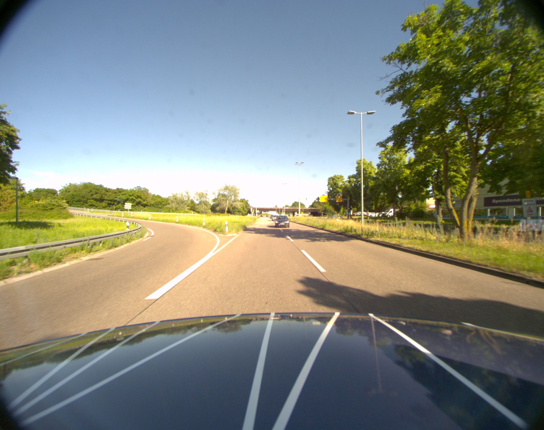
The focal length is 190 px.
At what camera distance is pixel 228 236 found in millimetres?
14640

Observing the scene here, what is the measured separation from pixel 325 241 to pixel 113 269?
9824 millimetres

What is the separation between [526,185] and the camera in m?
17.5

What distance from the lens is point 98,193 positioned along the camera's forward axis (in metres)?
78.1

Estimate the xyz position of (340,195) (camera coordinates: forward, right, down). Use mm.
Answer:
(58630, 20683, -6526)

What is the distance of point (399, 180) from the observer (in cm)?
3530

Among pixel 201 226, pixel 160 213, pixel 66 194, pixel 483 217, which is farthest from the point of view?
pixel 66 194

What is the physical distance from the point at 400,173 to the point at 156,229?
4165 centimetres

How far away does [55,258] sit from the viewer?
671 cm

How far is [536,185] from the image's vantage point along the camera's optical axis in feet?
59.7

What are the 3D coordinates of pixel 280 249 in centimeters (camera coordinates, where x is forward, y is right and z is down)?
(919, 33, 154)

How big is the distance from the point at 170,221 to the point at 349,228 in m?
31.2

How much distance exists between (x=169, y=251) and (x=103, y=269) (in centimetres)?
326

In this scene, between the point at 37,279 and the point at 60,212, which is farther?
the point at 60,212

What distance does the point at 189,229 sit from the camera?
73.7 feet

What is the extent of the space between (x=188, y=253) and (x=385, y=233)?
34.4 feet

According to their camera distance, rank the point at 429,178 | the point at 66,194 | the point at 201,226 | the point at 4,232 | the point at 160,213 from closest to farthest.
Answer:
the point at 4,232, the point at 201,226, the point at 429,178, the point at 160,213, the point at 66,194

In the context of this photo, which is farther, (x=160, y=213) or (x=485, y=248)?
(x=160, y=213)

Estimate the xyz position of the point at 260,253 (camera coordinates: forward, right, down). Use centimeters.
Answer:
(834, -53, 158)

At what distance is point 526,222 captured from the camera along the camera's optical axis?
649 inches

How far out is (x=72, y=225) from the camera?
856 inches

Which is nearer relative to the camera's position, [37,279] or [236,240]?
[37,279]

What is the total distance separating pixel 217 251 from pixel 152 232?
15722 mm
